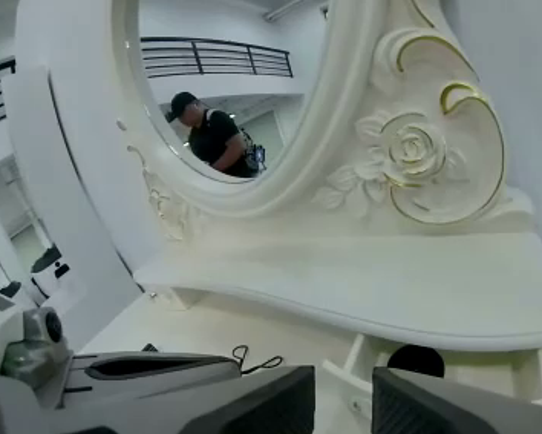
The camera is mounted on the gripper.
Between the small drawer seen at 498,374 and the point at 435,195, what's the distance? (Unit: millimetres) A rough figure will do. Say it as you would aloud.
one hundred seventy-nine millimetres
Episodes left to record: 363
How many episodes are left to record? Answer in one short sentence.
There are 363 episodes left to record.
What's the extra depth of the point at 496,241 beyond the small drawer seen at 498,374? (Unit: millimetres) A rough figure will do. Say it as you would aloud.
fifty-three millimetres
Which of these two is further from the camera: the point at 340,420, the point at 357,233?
the point at 357,233
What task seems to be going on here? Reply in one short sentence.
The gripper seems to be working at a small open drawer on a white dressing table.
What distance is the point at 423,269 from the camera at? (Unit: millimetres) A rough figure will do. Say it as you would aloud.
one hundred sixty-nine millimetres
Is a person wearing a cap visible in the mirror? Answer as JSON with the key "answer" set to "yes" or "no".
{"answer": "yes"}
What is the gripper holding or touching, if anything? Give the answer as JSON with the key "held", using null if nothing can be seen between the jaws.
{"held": null}
